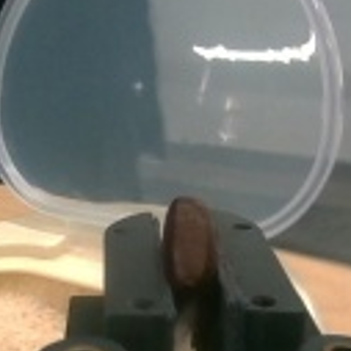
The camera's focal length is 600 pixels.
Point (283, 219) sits twenty-two centimetres from the camera.
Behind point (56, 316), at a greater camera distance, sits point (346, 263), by one hundred thirty-five centimetres.
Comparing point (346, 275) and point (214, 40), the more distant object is point (346, 275).
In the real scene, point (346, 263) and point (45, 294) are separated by one hundred forty-five centimetres, point to point.
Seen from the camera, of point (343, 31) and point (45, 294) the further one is point (343, 31).
